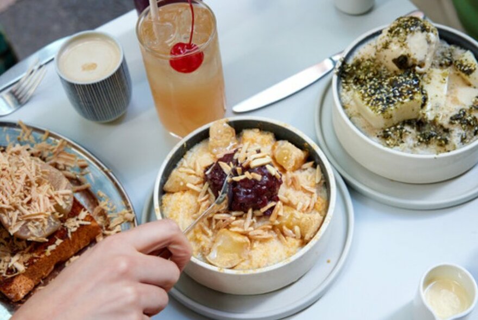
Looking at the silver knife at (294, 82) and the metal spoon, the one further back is the silver knife.
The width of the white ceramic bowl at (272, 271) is 14 centimeters.
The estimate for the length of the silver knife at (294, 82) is 20 centimeters.
